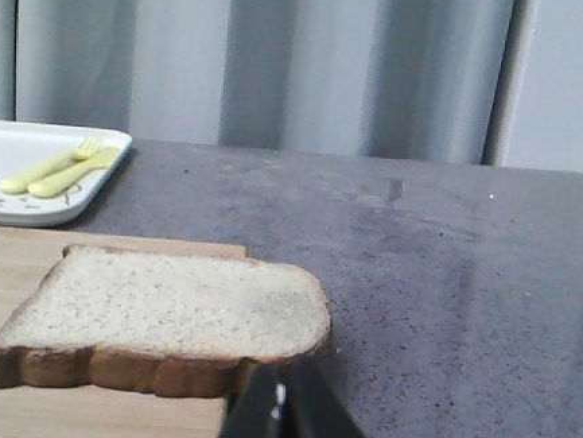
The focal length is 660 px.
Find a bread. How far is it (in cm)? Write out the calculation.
Position in the image: (164, 325)
Endpoints: (12, 315), (329, 330)
Span in the image = √((329 − 12)² + (330 − 315)²) = 317 px
Physical span ≈ 13.7 cm
Distance from the camera = focal length × physical span / span in the image = 660 × 13.7 / 317 = 28.5 cm
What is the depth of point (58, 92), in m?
0.742
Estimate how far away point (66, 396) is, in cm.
26.2
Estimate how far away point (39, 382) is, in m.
0.264
